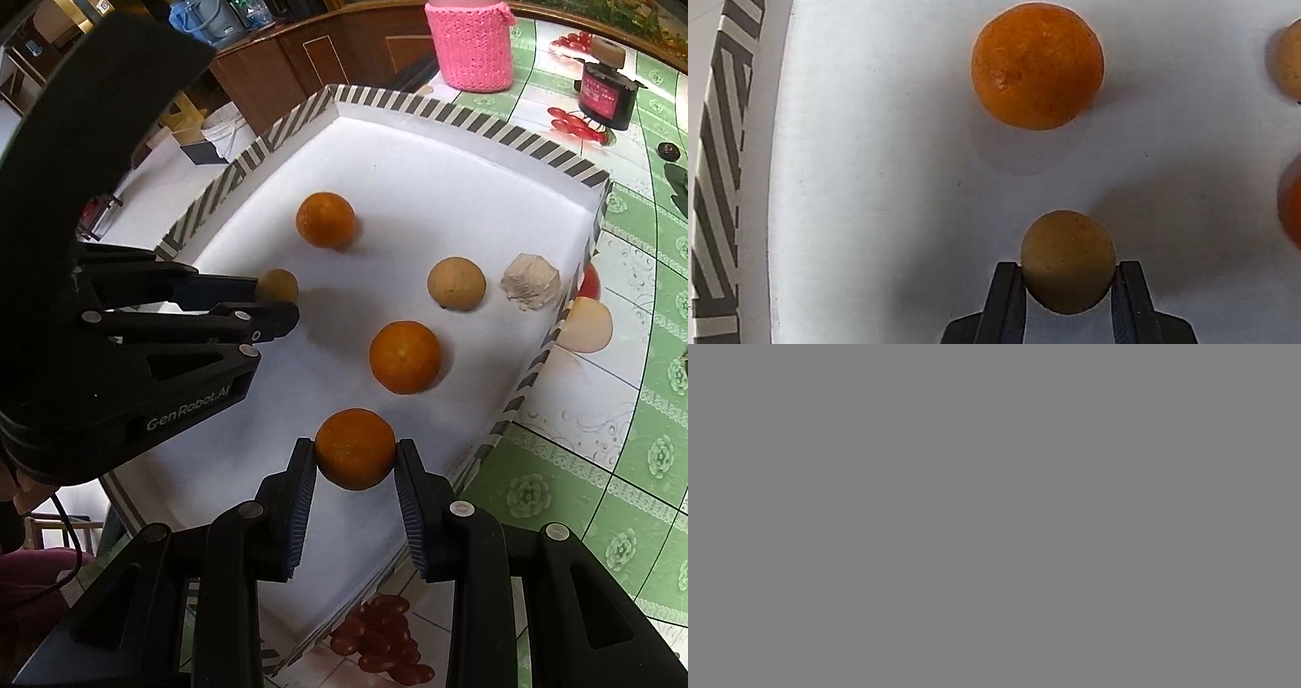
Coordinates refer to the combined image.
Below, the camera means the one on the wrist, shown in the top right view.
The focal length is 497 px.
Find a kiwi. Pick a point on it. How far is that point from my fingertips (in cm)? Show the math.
Where the fingertips would meet: pixel (1066, 278), depth ≈ 13.1 cm
Kiwi: pixel (1069, 261), depth ≈ 11.0 cm
Ahead = object depth - fingertip depth = 11.0 - 13.1 = -2.1 cm
Right of the fingertips ≈ 0.1 cm
Down from the fingertips ≈ -0.9 cm
Distance = √(ahead² + right² + down²) = √((-2.1)² + 0.1² + (-0.9)²) = 2.3 cm
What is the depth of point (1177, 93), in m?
0.142
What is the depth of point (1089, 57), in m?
0.121
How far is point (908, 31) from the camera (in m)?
0.146
